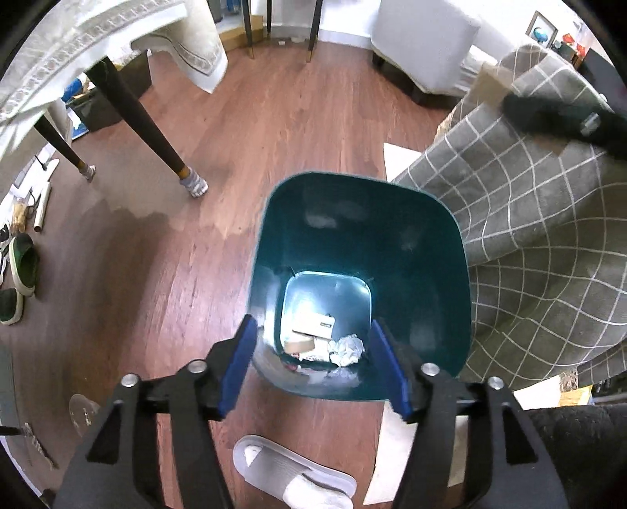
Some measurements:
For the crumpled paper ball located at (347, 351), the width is 0.067 meters.
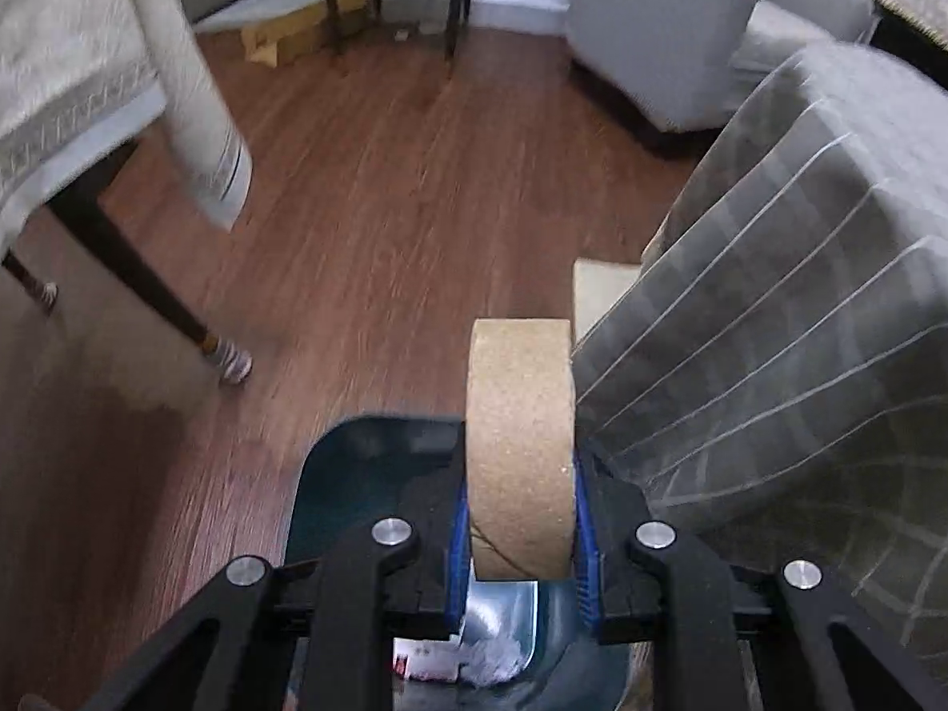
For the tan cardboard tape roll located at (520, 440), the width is 0.020 meters.
